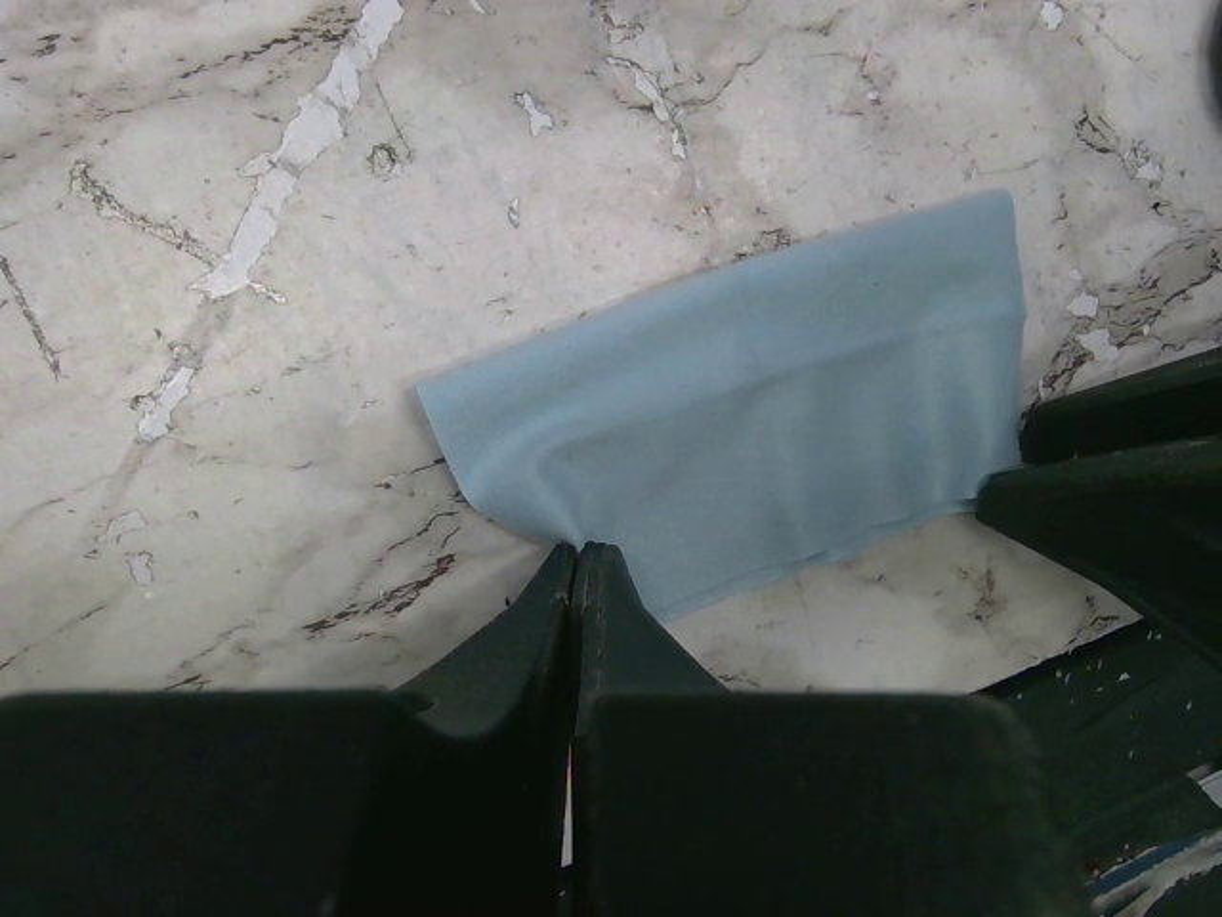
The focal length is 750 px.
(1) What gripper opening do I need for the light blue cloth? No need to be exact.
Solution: The light blue cloth: about 7 cm.
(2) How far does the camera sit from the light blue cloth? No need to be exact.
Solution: Depth: 16 cm.
